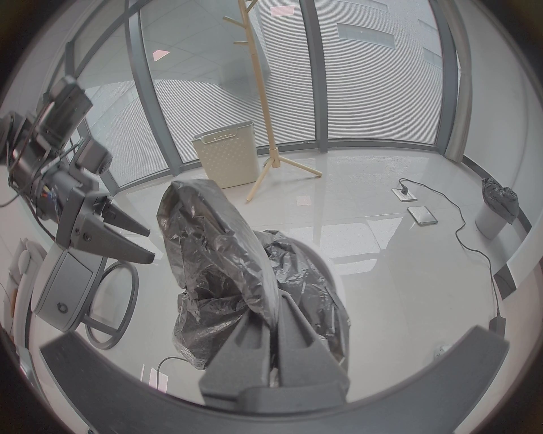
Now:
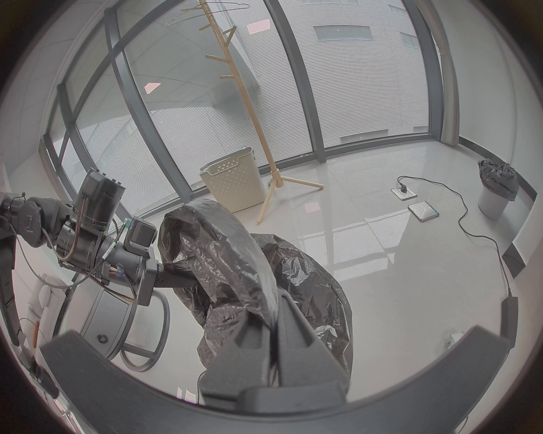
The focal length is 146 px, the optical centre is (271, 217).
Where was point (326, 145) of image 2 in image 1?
[330, 136]
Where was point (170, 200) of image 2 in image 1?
[158, 171]
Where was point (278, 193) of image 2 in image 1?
[273, 174]
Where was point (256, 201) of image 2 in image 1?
[249, 180]
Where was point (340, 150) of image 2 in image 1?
[344, 144]
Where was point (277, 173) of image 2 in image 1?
[275, 152]
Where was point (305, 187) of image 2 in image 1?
[302, 172]
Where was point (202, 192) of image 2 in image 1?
[193, 165]
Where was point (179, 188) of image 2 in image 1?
[170, 160]
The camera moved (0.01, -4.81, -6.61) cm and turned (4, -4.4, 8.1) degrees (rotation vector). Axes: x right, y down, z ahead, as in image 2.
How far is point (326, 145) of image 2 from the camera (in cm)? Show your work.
Same point in image 1: (330, 136)
Lens distortion: too large to triangulate
Depth by eye ~ 123.2 cm
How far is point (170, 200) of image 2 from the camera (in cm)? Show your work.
Same point in image 1: (158, 171)
Lens distortion: too large to triangulate
Depth by eye ~ 166.9 cm
